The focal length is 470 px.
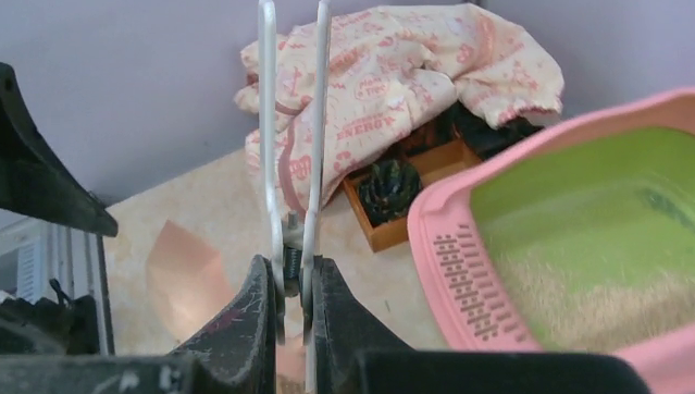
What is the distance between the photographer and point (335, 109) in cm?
59.5

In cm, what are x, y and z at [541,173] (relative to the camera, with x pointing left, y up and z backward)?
(-23.2, 2.8, -58.2)

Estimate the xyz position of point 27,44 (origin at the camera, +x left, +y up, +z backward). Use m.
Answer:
(0.414, 0.198, -0.580)

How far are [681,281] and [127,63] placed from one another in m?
0.75

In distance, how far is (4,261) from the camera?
706 mm

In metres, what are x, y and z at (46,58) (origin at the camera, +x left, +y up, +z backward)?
(0.404, 0.186, -0.602)

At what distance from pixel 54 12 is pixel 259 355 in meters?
0.66

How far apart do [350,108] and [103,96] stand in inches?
14.80

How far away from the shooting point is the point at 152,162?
789mm

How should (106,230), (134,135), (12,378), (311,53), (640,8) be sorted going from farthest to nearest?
1. (134,135)
2. (311,53)
3. (640,8)
4. (106,230)
5. (12,378)

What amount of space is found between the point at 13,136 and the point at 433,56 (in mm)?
534

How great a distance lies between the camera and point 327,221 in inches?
26.05

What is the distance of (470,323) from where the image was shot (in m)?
0.45

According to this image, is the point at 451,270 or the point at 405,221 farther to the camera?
the point at 405,221

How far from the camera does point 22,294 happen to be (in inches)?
26.00

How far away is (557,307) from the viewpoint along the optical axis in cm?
53.5

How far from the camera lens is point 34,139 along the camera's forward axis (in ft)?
0.88

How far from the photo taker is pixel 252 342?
0.08 meters

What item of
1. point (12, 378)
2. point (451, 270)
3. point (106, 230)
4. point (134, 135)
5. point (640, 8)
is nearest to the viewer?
point (12, 378)

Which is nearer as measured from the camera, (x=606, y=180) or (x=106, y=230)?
(x=106, y=230)

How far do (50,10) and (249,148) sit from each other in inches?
12.11

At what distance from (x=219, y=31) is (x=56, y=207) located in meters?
0.46

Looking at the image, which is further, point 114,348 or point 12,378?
point 114,348
